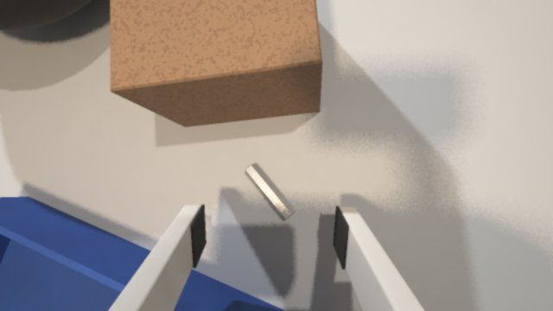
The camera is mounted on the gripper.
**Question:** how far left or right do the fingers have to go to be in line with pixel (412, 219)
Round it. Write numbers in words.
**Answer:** right: seven centimetres

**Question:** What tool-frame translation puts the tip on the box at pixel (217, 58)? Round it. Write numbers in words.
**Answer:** left: two centimetres, up: seven centimetres, back: one centimetre

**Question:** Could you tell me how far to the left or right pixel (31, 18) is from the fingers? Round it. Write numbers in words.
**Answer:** left: twelve centimetres

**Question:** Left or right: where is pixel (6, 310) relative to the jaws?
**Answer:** left

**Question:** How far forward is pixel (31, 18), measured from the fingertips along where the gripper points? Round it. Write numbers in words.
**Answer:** five centimetres

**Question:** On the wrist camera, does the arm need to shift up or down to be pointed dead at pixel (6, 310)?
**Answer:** down

